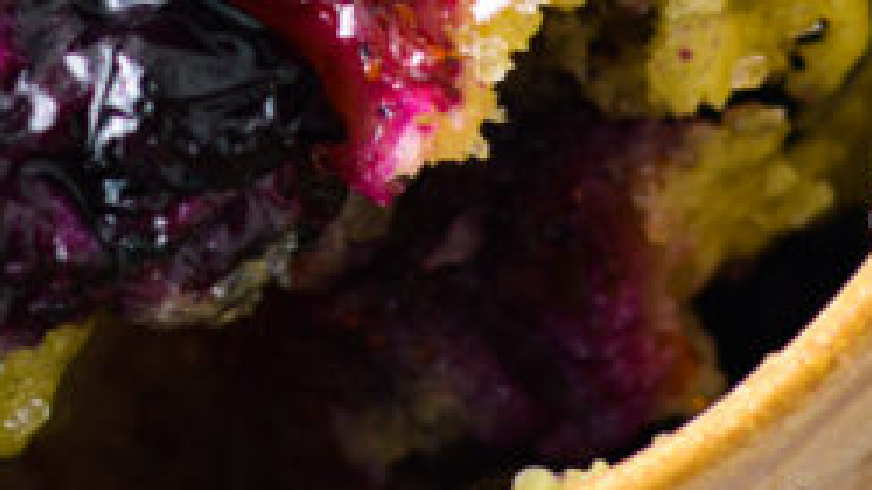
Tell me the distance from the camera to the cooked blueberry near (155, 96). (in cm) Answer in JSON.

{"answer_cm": 25.6}

